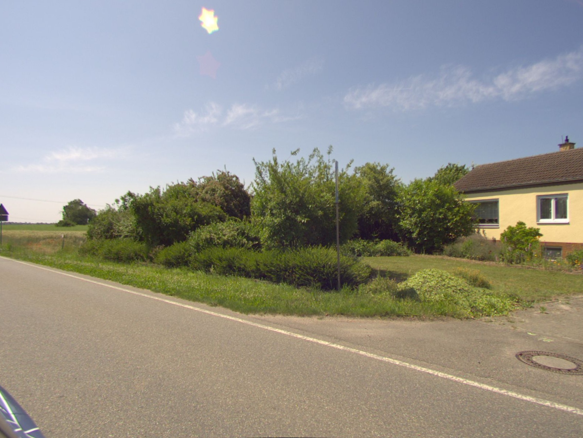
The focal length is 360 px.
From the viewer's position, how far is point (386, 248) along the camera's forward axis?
18.2m

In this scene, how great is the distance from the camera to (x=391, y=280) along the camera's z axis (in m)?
9.78

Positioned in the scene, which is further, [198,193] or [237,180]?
[237,180]

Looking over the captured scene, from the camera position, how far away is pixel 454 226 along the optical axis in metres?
18.7

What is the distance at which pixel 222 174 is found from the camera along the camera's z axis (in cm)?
1952

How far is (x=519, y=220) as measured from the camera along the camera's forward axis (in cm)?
1911

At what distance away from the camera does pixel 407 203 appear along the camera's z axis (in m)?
20.0

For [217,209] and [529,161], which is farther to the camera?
[529,161]

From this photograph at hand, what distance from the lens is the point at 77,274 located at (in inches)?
471

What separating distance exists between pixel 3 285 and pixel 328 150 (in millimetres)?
9291

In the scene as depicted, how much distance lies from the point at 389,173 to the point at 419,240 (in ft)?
22.8

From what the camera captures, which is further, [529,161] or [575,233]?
[529,161]

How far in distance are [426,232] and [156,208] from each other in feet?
44.4

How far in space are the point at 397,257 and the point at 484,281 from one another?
975 centimetres

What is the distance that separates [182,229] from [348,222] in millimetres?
6992

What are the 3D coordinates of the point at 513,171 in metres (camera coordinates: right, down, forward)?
(12.86, -2.66, 21.15)

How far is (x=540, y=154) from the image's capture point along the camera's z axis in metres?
21.3

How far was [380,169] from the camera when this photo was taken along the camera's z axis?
80.0 feet

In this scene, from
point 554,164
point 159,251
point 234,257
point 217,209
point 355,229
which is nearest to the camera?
point 234,257

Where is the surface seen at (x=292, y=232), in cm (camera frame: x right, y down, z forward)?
(2, 33, 927)

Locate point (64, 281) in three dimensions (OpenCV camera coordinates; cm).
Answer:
(-631, 169, 1007)

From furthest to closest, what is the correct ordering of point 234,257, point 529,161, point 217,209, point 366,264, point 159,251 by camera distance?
point 529,161, point 217,209, point 159,251, point 234,257, point 366,264

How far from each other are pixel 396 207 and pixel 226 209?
404 inches
